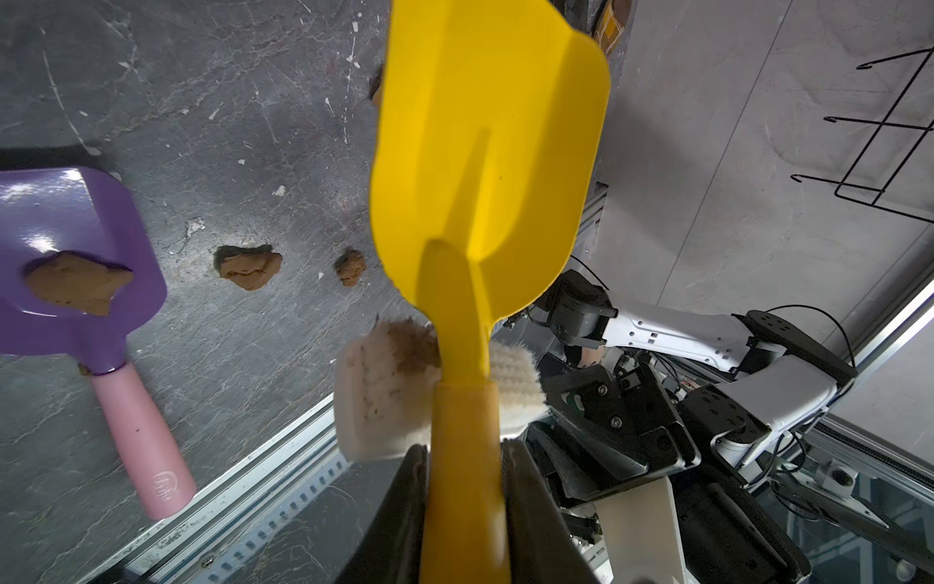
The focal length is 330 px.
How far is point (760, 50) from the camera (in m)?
0.482
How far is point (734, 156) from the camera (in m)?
0.553
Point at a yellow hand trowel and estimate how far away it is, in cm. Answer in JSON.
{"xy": [497, 82], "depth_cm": 10.8}
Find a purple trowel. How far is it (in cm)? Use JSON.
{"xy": [82, 222], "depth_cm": 15.6}
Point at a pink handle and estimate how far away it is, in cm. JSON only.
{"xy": [147, 447], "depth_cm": 19.0}
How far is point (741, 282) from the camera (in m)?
0.626
